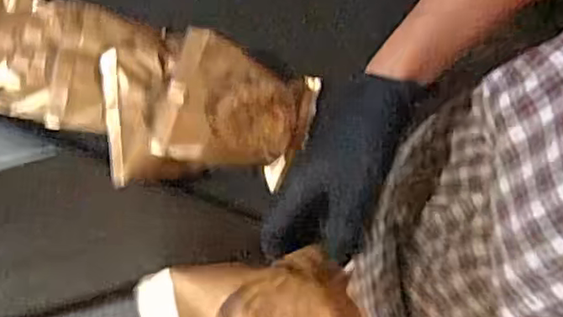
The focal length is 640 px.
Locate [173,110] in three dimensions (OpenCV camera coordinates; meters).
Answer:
(-0.092, -0.041, 0.529)

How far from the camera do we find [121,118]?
53.5 centimetres

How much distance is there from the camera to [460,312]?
40.5 cm

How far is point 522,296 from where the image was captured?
0.302m

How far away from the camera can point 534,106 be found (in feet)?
0.919

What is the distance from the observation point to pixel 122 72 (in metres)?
0.545

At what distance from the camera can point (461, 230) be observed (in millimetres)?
409

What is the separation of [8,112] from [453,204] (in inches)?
15.87

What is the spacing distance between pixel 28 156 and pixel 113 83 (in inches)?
5.28

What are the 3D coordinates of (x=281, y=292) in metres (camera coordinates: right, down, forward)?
(-0.002, 0.077, 0.382)

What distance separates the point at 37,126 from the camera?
1.901 ft

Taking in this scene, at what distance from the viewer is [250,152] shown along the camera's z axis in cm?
54.7

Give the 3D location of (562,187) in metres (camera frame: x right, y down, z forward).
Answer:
(0.109, 0.011, 0.262)

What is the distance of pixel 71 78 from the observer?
54.5 cm
